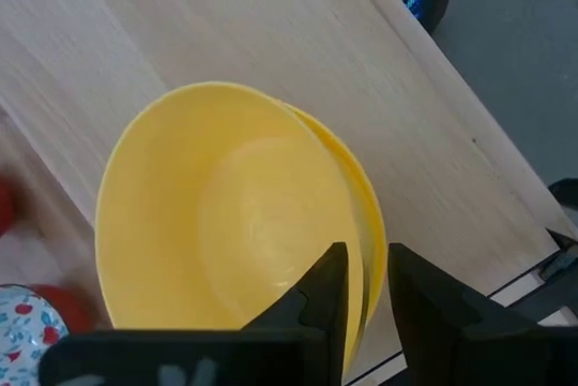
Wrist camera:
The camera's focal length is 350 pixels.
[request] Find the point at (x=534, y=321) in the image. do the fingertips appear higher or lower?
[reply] The fingertips are higher in the image.
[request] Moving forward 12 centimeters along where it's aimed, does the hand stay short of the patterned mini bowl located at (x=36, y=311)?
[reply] Yes
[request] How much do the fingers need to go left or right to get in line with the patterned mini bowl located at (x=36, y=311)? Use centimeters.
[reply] 32.5 centimeters to the left, approximately.
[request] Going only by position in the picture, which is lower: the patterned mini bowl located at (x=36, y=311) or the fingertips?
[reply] In the picture, the patterned mini bowl located at (x=36, y=311) appears lower than the fingertips.
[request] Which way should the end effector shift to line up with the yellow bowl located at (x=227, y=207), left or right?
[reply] Left, that's it.
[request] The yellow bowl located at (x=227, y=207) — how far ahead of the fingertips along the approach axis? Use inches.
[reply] Roughly 1.8 inches ahead of the tips.
